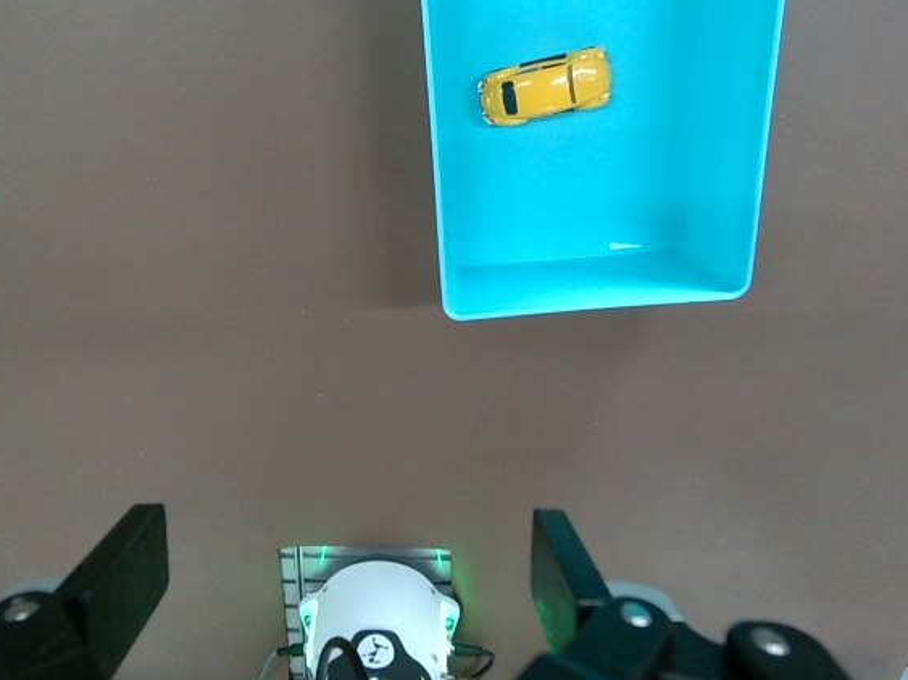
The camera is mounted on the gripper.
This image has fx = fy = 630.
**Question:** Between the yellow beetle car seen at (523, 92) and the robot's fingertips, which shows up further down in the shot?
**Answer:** The robot's fingertips.

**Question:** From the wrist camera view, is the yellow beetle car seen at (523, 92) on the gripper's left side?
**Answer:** No.

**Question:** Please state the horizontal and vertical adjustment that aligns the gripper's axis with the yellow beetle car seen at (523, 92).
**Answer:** Right by 12 centimeters, up by 18 centimeters.

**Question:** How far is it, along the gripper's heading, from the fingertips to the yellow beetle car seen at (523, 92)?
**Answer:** 36 centimeters.

